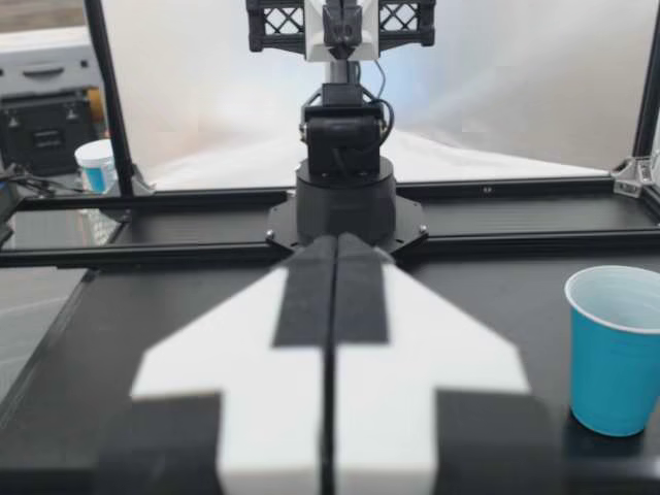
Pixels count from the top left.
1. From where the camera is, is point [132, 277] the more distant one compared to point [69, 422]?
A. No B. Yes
B. Yes
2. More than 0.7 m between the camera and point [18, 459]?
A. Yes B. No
B. No
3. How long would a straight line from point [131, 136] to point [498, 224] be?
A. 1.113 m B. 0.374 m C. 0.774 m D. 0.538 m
D. 0.538 m
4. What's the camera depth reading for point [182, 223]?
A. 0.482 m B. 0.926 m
B. 0.926 m
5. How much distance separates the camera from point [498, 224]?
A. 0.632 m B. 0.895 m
B. 0.895 m
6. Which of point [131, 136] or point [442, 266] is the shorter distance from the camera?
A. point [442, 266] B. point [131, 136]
A. point [442, 266]
